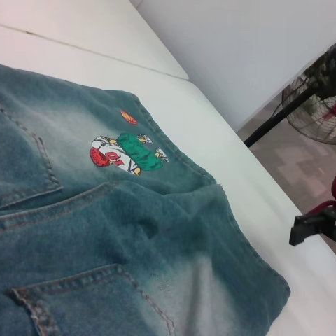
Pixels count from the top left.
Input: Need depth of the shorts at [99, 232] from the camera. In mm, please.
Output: That's 331 mm.
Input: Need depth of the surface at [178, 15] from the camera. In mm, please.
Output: That's 978 mm.
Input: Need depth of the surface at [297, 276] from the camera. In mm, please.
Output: That's 605 mm.
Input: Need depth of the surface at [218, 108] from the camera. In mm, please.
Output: That's 972 mm.
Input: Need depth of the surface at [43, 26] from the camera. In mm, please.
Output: That's 574 mm.
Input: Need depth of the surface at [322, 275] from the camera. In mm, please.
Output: That's 681 mm.
